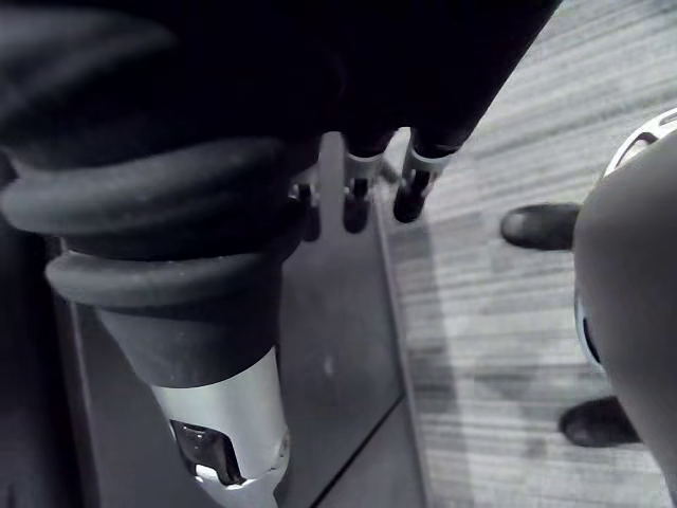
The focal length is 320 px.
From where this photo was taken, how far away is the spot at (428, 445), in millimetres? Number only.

628

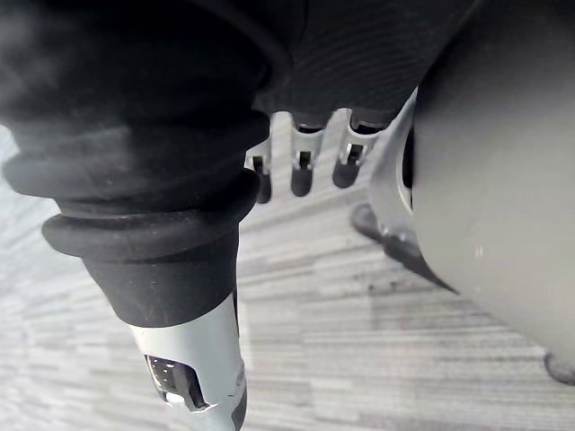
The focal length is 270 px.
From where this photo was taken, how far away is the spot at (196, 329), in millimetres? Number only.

63

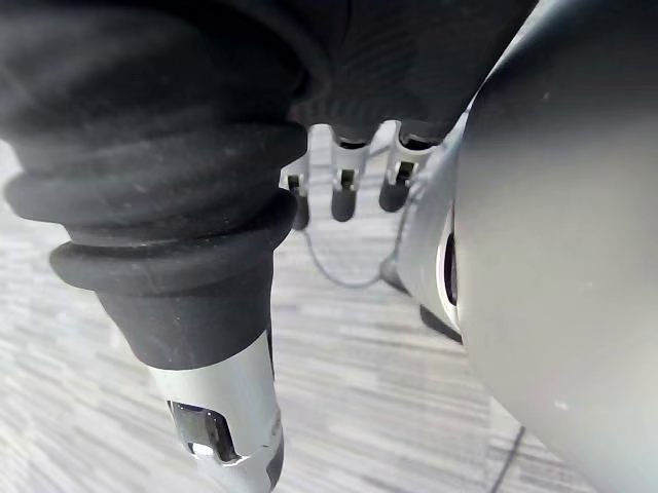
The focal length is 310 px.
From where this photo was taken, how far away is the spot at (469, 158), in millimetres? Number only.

90

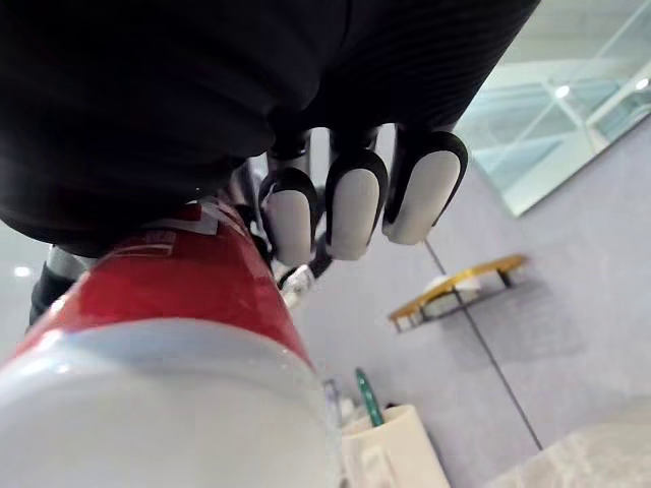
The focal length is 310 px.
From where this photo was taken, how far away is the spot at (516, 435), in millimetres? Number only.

625

